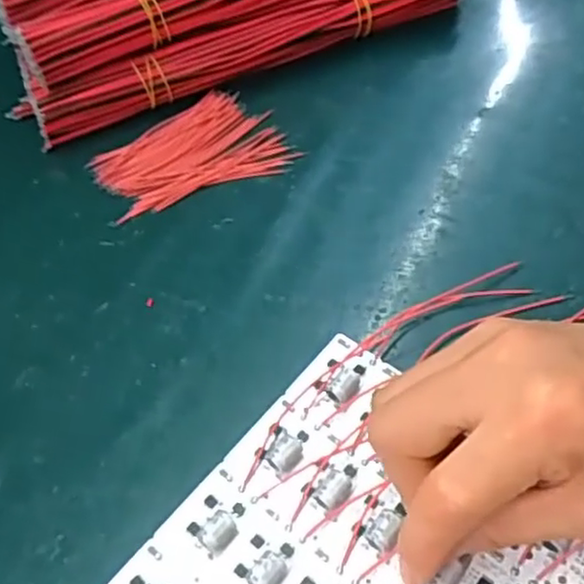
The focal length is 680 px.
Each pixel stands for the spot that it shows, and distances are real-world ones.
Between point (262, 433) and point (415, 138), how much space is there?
20.4 centimetres

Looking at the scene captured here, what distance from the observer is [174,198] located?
1.280 ft

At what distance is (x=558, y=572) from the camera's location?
24.5 cm

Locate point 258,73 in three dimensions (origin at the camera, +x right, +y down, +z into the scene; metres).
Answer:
(-0.022, -0.143, 0.444)

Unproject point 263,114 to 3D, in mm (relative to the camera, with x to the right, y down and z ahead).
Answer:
(-18, -111, 426)

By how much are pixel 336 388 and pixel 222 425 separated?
0.053 m

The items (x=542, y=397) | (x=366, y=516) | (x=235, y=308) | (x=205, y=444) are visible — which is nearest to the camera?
(x=542, y=397)

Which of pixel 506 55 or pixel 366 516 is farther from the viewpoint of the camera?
pixel 506 55

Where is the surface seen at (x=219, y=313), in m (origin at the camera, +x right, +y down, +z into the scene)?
(-0.036, 0.010, 0.335)

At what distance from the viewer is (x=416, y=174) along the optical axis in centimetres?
37.5

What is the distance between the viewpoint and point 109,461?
29.3cm

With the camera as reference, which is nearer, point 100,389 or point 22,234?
point 100,389

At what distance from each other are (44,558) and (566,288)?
25.8 centimetres

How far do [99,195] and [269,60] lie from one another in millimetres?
144

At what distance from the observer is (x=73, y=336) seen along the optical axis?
0.336 metres

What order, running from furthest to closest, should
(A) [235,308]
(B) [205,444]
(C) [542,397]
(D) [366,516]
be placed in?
1. (A) [235,308]
2. (B) [205,444]
3. (D) [366,516]
4. (C) [542,397]

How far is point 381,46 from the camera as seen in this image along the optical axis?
0.464 meters

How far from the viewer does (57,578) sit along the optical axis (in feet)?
0.861

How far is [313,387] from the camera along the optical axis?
0.298 meters

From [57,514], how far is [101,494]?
1.8 cm

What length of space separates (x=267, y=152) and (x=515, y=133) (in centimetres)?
14.5

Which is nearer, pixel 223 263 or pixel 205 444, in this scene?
pixel 205 444

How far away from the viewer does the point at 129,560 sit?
26.3 cm
